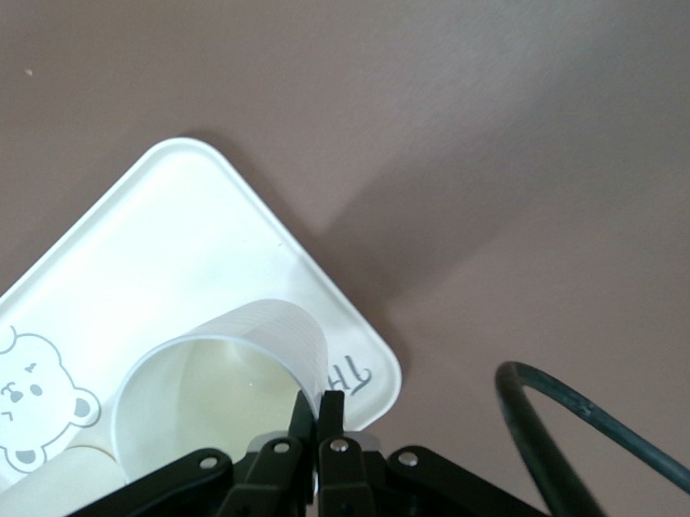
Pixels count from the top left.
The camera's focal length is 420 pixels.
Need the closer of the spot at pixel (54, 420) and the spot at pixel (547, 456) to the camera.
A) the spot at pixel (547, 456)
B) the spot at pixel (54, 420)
A
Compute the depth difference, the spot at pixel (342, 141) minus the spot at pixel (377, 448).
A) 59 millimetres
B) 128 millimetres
B
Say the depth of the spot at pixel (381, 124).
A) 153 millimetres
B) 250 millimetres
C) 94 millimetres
B
